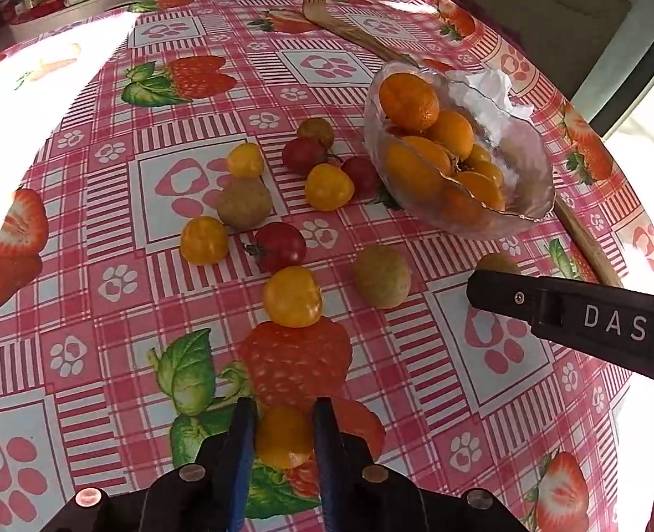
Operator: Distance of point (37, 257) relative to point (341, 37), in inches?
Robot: 13.3 in
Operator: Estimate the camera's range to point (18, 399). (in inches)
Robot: 3.7 in
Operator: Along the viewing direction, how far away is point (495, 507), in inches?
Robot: 2.1 in
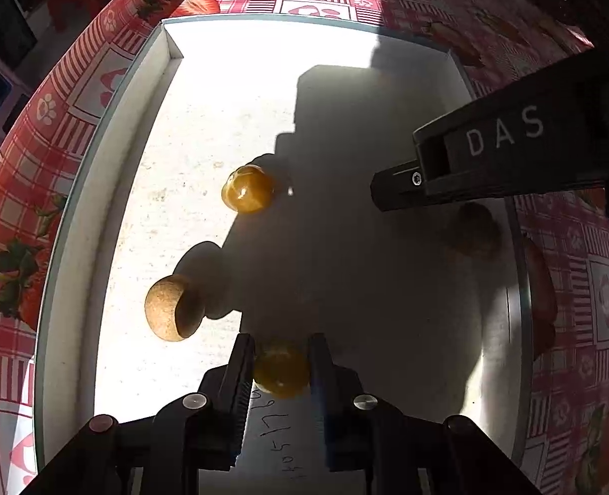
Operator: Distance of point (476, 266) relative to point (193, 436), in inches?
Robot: 5.9 in
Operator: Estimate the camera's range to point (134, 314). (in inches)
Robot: 5.0 in
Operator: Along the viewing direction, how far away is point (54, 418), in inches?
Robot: 3.5 in
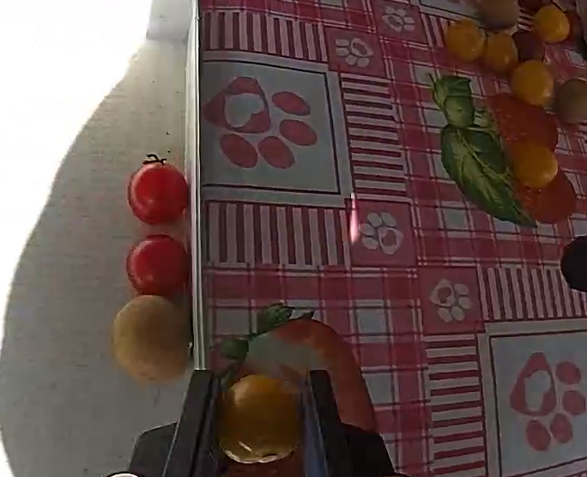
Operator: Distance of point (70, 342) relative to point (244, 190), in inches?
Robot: 3.4 in
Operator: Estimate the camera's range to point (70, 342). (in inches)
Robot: 6.5 in
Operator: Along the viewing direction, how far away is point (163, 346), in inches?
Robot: 6.1 in
